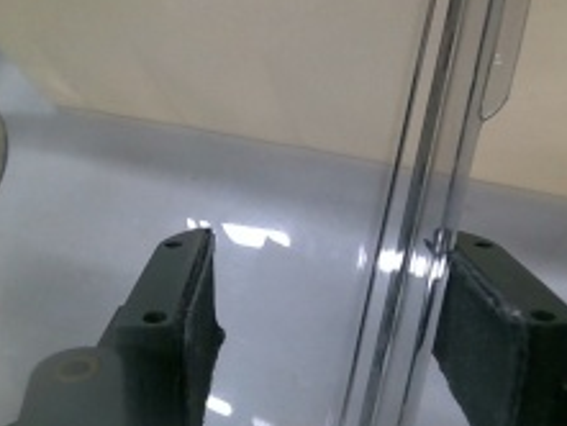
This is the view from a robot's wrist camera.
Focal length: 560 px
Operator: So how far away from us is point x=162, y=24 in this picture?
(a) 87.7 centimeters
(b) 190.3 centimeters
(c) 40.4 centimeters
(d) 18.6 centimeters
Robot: d
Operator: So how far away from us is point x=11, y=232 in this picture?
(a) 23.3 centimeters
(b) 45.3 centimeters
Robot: a
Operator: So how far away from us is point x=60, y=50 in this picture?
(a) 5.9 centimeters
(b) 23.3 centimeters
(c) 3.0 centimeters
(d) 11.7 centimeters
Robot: b
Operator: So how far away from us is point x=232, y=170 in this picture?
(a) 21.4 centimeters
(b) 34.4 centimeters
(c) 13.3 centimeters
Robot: a
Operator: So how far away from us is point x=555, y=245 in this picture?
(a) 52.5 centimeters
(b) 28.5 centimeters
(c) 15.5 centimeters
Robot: c
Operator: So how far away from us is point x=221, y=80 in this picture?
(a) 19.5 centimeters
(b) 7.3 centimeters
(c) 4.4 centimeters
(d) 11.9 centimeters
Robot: a
